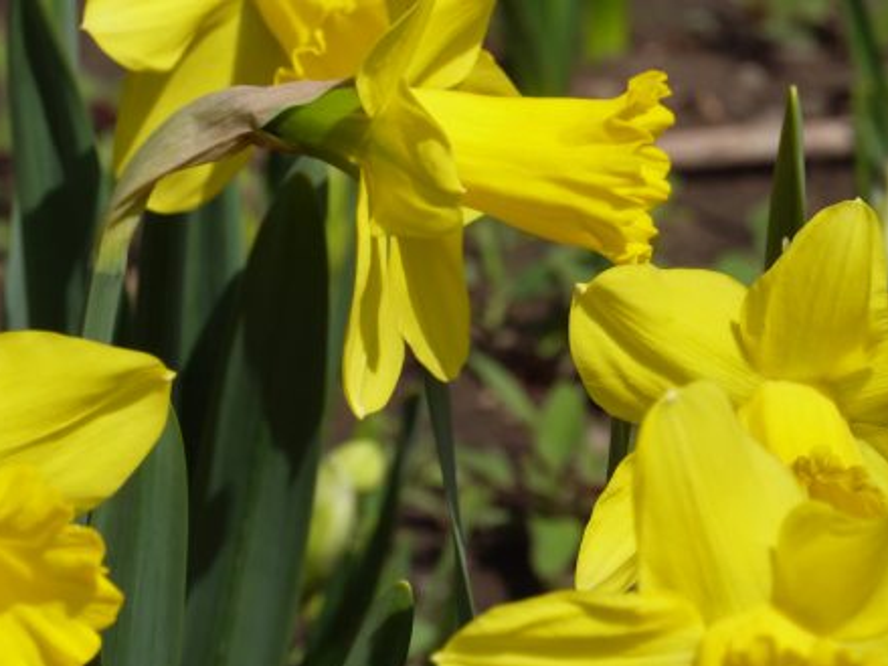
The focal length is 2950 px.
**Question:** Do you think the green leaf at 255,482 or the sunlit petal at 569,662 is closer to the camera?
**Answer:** the sunlit petal

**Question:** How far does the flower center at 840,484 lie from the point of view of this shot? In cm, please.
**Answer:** 47.8 centimeters

